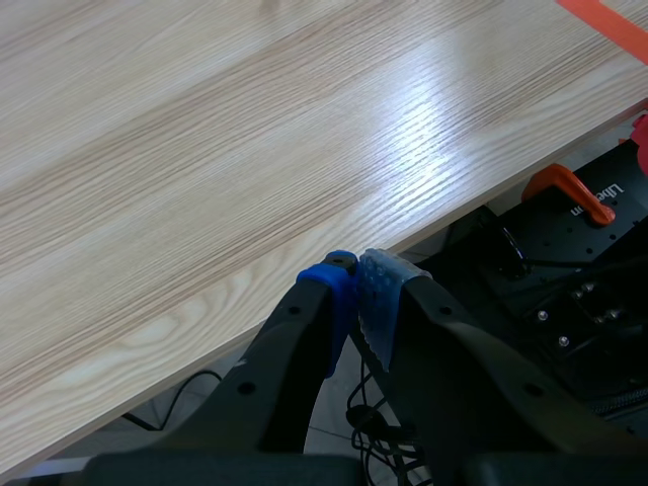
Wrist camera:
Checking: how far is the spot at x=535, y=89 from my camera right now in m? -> 0.251m
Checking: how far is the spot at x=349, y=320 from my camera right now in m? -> 0.121m
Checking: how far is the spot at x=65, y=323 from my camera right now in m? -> 0.245m
